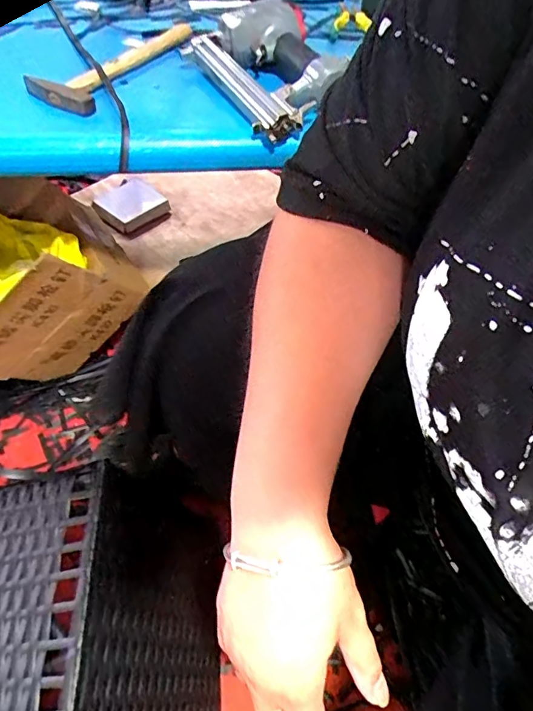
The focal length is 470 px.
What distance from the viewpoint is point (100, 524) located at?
1.613 feet

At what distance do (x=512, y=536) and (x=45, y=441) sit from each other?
0.825 metres

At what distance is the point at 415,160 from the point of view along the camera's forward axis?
0.807 ft

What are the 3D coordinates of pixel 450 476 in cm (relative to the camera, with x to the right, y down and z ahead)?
(9.9, 6.5, 25.3)

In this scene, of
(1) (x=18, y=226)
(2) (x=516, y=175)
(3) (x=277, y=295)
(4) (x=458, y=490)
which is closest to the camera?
(2) (x=516, y=175)

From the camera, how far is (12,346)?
753 millimetres

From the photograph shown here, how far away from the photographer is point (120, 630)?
477mm

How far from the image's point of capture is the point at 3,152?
510 millimetres

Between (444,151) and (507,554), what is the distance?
193mm

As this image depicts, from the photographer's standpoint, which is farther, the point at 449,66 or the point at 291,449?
the point at 291,449

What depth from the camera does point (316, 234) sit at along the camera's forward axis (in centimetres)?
28.8

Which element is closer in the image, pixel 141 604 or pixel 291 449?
pixel 291 449

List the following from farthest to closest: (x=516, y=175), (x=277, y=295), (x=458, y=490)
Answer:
1. (x=277, y=295)
2. (x=458, y=490)
3. (x=516, y=175)

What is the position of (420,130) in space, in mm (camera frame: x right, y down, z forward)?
(76, -110, 232)

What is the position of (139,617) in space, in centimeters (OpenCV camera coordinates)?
(-13.6, 28.0, 50.7)

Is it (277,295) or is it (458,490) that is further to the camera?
(277,295)

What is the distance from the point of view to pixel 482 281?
0.207 m

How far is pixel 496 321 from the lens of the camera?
0.200m

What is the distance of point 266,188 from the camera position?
1112mm

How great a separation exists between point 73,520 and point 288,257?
0.375m

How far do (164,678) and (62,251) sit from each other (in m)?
0.614

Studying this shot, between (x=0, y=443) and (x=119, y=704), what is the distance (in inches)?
21.48

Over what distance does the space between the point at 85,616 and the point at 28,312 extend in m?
0.456
